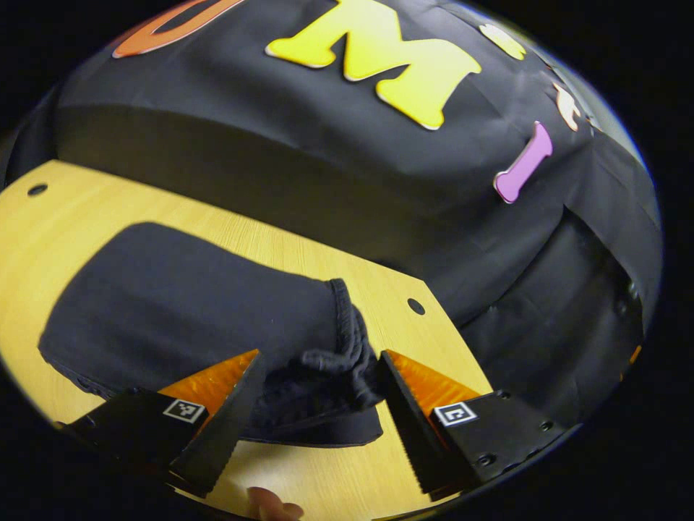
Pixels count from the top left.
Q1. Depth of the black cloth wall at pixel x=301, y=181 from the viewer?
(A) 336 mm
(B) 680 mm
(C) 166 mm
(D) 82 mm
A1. A

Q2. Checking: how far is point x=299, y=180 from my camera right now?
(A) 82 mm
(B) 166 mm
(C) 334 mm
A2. C

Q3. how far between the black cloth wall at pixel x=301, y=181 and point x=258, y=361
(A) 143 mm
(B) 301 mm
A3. B

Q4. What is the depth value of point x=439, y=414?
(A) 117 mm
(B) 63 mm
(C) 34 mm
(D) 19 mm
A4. B

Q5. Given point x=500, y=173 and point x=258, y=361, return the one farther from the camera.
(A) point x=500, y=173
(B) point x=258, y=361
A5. A

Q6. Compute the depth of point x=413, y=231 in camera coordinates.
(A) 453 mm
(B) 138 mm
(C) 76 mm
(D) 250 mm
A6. A

